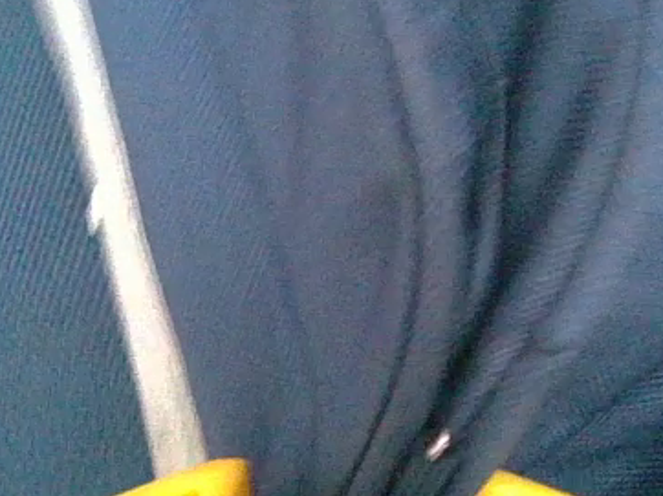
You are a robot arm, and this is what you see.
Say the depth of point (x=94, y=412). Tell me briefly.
Its depth is about 4.4 inches.

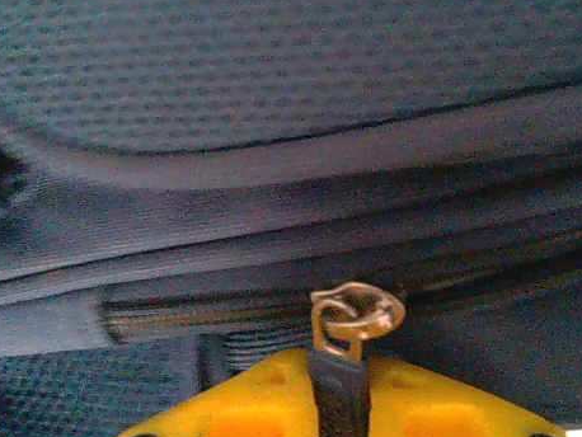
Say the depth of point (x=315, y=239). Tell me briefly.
Its depth is about 3.2 inches.

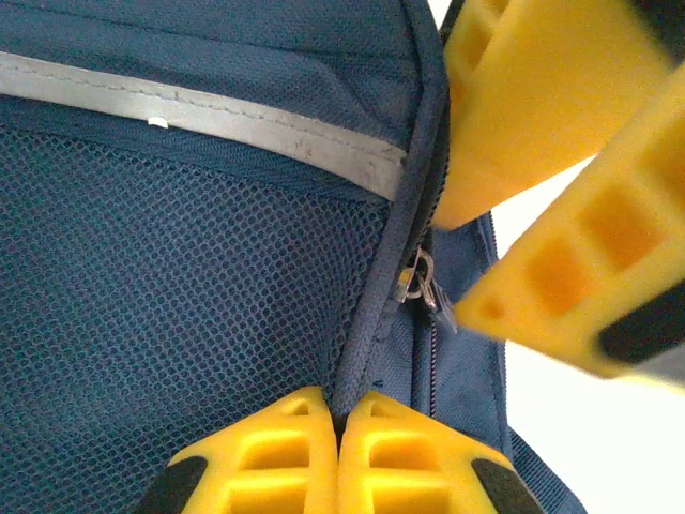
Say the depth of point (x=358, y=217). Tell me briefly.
Its depth is about 3.7 inches.

